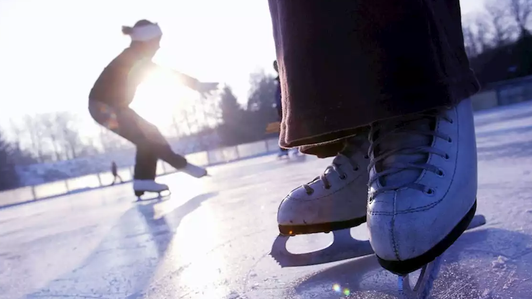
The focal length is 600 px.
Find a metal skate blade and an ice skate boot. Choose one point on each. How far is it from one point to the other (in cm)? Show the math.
Metal skate blade: pixel (321, 255), depth ≈ 75.2 cm
Ice skate boot: pixel (419, 192), depth ≈ 55.5 cm
Offset across the image ≈ 10.6 cm
Depth offset = 75.2 - 55.5 = 19.7 cm
Straight-line distance = √(offset across the image² + depth offset²) = √(10.6² + 19.7²) = 22.4 cm
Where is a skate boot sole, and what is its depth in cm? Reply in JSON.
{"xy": [432, 252], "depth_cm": 54.7}
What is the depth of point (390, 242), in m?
0.54
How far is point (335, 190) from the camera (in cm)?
73.7
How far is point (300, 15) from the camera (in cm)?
62.6
